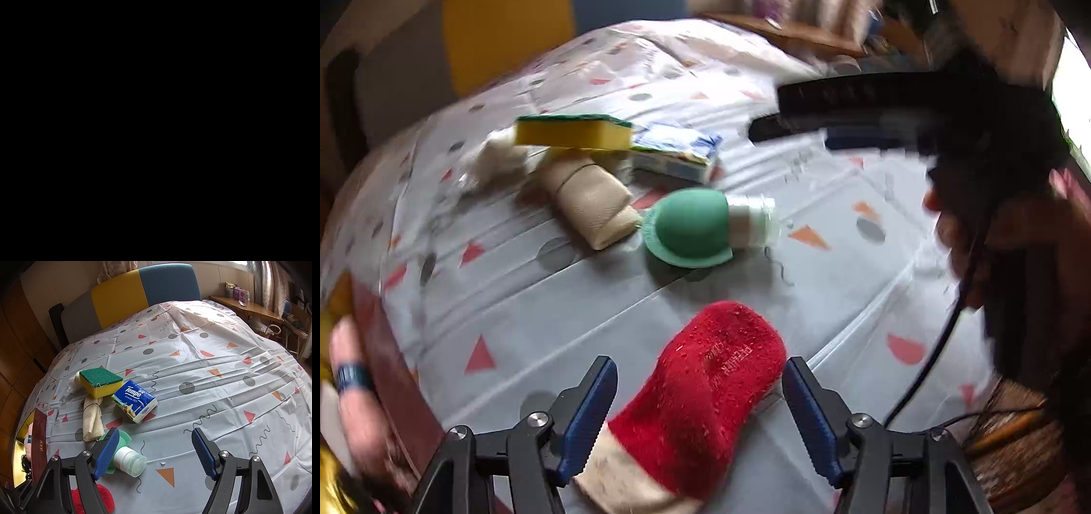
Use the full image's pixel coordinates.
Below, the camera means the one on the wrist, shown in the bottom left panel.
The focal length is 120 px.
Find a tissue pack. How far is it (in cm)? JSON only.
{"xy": [135, 403], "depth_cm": 19.9}
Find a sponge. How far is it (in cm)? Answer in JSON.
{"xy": [100, 382], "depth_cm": 21.6}
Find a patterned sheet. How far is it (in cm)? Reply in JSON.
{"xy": [223, 362], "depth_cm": 23.9}
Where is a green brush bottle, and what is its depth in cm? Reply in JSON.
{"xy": [127, 458], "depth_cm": 13.9}
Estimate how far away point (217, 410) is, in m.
0.183
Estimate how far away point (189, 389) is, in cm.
22.0
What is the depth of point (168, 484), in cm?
13.5
